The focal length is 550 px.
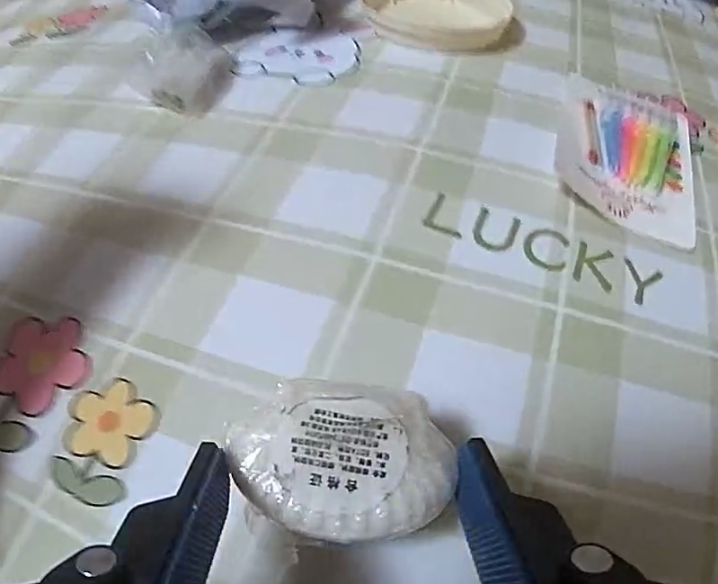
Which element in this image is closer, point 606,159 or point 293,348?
point 293,348

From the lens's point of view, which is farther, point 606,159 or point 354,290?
point 606,159

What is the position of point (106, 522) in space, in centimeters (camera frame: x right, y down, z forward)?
(-7.1, 6.4, 13.5)

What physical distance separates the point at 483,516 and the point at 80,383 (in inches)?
5.21

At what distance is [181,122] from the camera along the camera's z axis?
0.814 ft

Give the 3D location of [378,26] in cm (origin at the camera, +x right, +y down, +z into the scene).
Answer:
(1.2, -15.5, 29.9)

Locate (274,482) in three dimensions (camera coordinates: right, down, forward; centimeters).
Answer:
(-1.7, 3.9, 10.9)

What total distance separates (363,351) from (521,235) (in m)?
0.077

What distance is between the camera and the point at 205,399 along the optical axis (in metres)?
0.160

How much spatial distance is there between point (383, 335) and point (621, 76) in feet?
0.743

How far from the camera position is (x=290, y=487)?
108 millimetres

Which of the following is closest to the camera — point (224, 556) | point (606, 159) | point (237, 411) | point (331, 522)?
point (331, 522)

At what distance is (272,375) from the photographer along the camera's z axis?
6.49 inches

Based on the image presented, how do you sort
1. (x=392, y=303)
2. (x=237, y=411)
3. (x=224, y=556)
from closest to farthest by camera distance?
(x=224, y=556)
(x=237, y=411)
(x=392, y=303)

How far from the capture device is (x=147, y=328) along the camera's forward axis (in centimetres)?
17.6

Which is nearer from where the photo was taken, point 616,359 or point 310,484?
point 310,484

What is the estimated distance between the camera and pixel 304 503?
10.7 centimetres

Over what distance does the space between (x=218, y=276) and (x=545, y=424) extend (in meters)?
0.118

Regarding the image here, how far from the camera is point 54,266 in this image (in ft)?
0.635

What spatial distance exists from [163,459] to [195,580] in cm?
6.9

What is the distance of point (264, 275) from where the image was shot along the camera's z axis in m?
0.188

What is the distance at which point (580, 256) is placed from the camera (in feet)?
0.633
